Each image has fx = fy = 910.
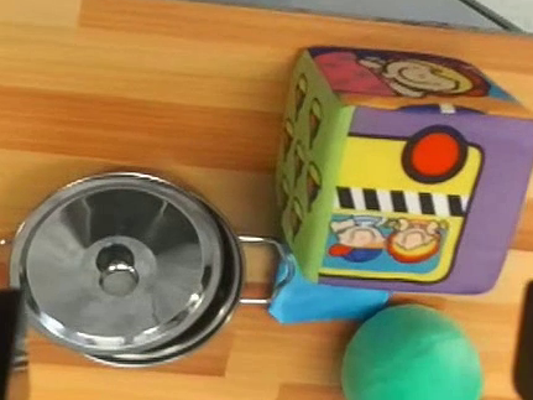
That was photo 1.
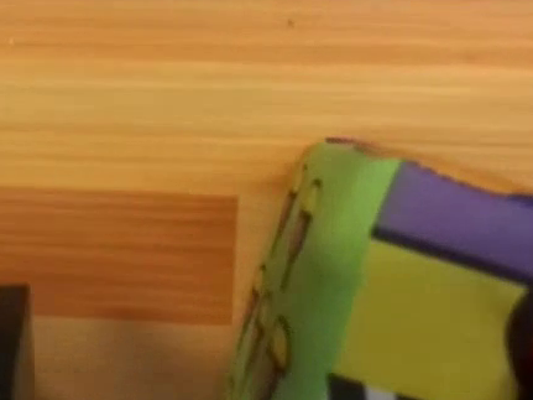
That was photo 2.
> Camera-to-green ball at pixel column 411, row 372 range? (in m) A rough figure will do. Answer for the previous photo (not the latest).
0.43m.
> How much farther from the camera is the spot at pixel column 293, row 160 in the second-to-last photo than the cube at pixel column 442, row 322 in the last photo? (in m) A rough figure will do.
0.25m.
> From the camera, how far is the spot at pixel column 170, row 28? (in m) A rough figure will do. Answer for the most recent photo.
0.21m.
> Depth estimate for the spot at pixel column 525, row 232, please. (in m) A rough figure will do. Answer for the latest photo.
0.15m.
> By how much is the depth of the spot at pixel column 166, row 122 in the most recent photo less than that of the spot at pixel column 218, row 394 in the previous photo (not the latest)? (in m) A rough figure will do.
0.27m.
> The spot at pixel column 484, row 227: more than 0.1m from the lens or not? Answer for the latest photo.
Yes.
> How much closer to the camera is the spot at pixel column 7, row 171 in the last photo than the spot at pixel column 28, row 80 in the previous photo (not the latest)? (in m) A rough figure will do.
0.18m.
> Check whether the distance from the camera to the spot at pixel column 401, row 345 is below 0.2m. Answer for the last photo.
Yes.
